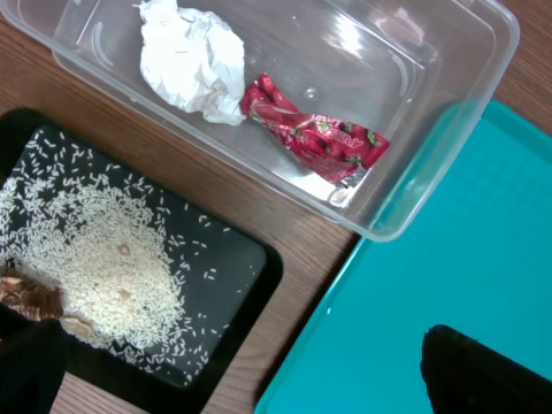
Input: Can you tell how far pixel [473, 223] is from the camera?
Output: The distance between the lens and pixel [473, 223] is 15.4 inches.
Input: Pixel [140, 366] to pixel [473, 223], how far?
Output: The segment joining pixel [140, 366] and pixel [473, 223] has a length of 14.2 inches.
Input: How far is pixel [9, 178] from where the picture was taken?
Output: In camera coordinates, pixel [9, 178] has a depth of 12.7 inches.
Input: What depth does the camera see pixel [50, 112] at?
Output: Seen from the camera, pixel [50, 112] lies at a depth of 12.7 inches.
Input: From the camera's point of view, is pixel [300, 267] more than 8.4 inches away?
Output: yes
Input: How far into the scene is pixel [140, 366], counting from the camera?
Output: From the viewpoint of this photo, pixel [140, 366] is 14.0 inches away.
